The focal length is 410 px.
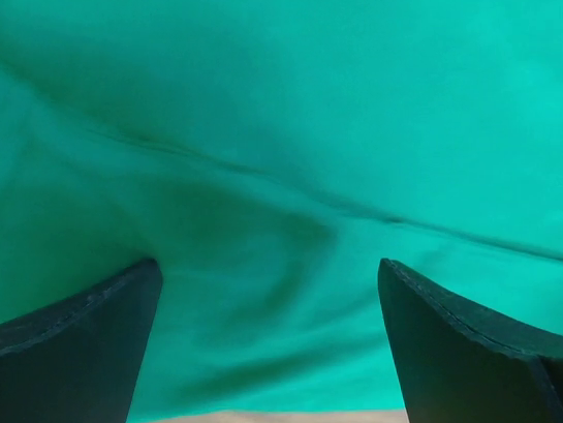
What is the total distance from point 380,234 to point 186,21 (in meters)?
0.124

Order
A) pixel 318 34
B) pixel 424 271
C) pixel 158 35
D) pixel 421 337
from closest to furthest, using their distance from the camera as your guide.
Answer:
pixel 421 337
pixel 158 35
pixel 318 34
pixel 424 271

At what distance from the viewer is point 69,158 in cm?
13.0

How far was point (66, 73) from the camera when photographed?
4.83 inches

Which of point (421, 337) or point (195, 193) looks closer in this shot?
point (421, 337)

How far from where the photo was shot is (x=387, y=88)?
0.170m

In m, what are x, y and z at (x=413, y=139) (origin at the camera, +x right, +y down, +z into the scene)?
(0.060, -0.033, 0.184)

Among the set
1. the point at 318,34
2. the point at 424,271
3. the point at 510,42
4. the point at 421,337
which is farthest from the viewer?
the point at 424,271

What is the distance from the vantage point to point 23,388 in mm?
72

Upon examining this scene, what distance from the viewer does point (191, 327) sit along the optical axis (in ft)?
0.559

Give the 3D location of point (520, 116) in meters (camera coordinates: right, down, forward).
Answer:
(0.122, -0.049, 0.206)

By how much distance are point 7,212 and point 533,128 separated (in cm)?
24.1

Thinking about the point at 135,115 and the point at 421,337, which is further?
the point at 135,115

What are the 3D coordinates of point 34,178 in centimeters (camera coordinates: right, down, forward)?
(-7.8, -1.0, 12.8)

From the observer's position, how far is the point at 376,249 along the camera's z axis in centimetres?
19.7

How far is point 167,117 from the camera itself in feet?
0.456

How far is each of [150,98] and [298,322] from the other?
0.120 m

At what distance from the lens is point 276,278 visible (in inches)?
7.10

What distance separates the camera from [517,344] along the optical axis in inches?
2.75

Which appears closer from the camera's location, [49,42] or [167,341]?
[49,42]

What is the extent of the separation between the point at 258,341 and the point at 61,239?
97mm

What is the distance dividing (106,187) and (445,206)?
0.523 ft

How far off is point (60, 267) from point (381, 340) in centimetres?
16.6
